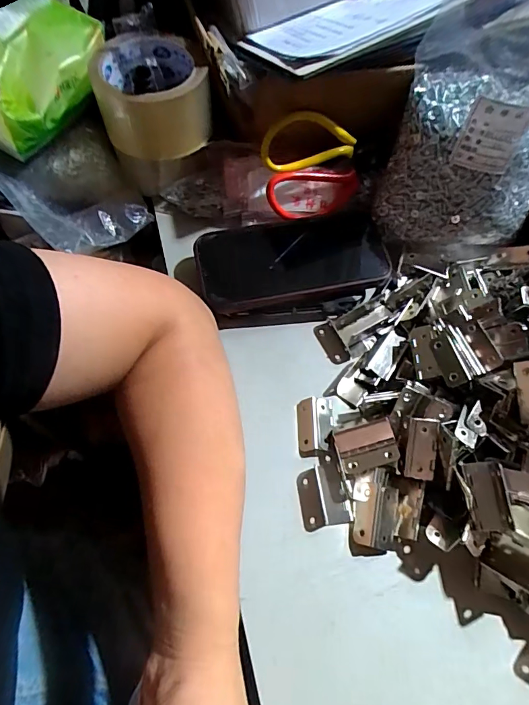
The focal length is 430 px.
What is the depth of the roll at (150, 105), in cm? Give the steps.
Edges: (150, 34), (150, 161)
Real size ~ 11.1 cm
Size in pixels = 161 - 34 = 127 px
Distance from the camera = focal length * real size / size in pixels = 430 * 11.1 / 127 = 37.6 cm
